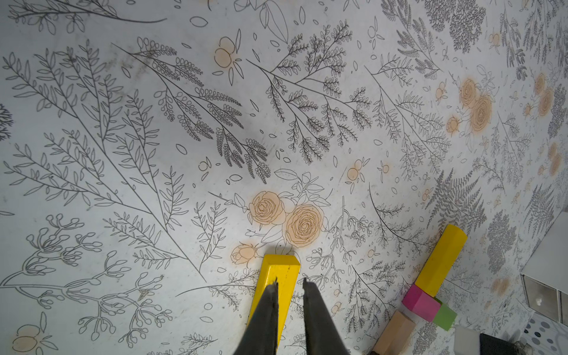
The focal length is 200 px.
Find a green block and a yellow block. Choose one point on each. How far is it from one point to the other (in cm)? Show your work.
Green block: at (444, 318), depth: about 30.0 cm
Yellow block: at (442, 258), depth: about 26.2 cm
Difference in the image plane: about 10.5 cm
Depth difference = 30.0 - 26.2 = 3.8 cm
Total distance = sqrt(difference in the image plane^2 + depth difference^2) = sqrt(10.5^2 + 3.8^2) = 11.2 cm
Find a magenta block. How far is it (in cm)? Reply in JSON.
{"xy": [419, 302], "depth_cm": 26.1}
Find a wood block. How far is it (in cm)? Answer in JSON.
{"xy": [395, 335], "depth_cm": 25.9}
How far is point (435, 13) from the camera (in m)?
0.190
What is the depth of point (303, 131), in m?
0.162
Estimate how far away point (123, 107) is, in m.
0.115
